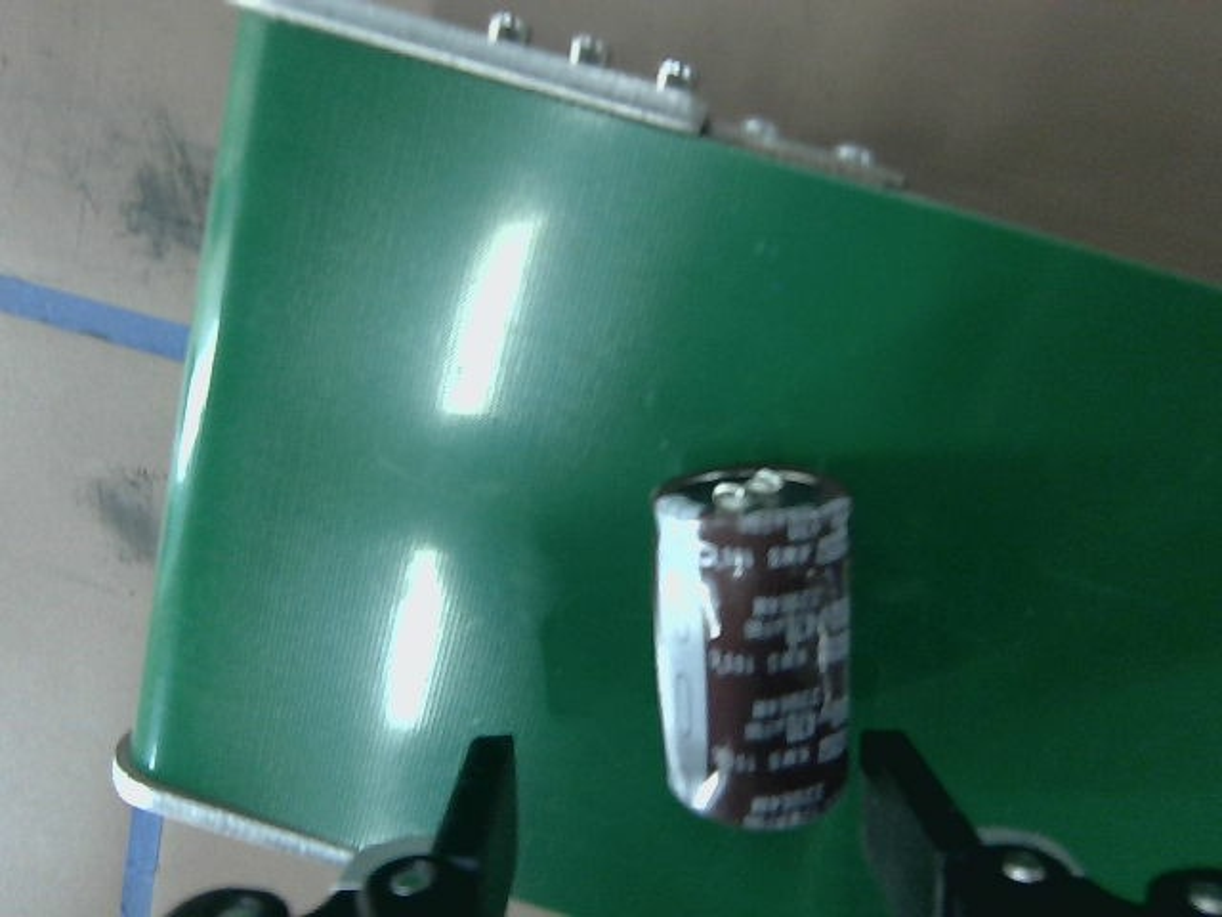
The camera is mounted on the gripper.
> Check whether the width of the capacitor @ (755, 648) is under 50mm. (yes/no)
yes
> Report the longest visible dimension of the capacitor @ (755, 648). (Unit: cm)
approximately 5.5cm
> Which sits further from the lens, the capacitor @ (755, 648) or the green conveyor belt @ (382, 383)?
the green conveyor belt
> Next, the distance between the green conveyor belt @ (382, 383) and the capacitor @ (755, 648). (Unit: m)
approximately 0.078m
